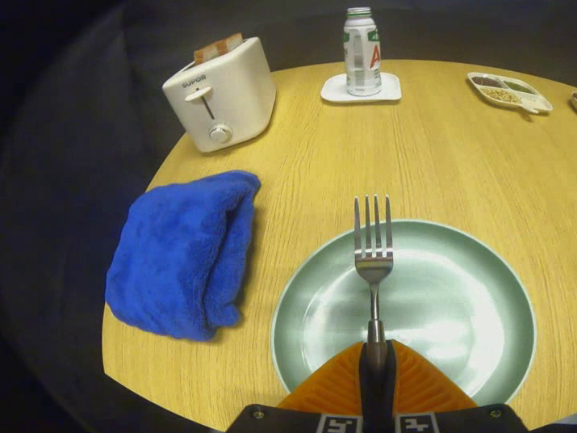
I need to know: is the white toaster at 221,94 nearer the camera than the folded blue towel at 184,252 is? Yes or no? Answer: No
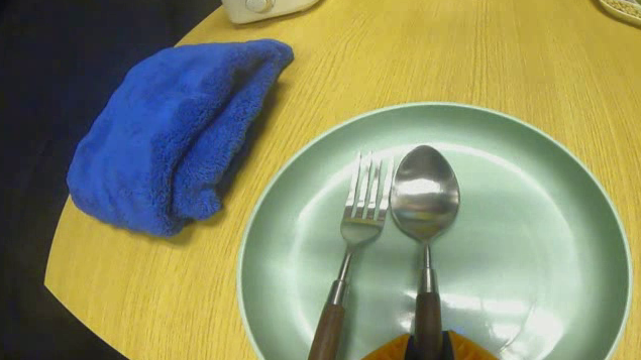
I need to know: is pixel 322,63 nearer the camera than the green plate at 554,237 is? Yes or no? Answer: No
